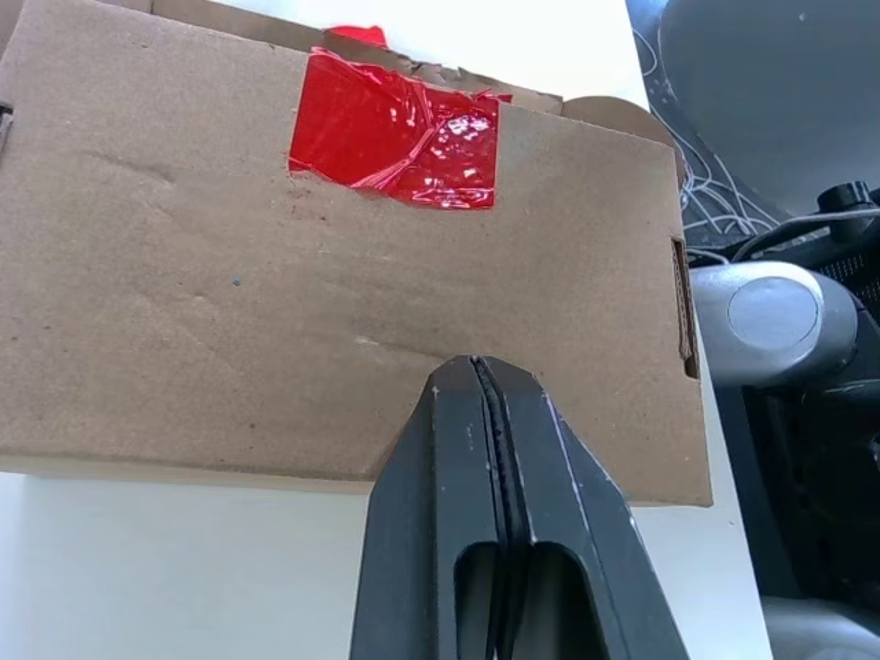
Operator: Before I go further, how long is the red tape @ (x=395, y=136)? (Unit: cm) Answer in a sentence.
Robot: It's 4.3 cm long.
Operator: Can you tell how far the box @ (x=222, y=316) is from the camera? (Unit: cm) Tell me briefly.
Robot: Close to 9.8 cm.
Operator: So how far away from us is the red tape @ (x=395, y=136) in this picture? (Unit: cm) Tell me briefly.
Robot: Maybe 11.7 cm.
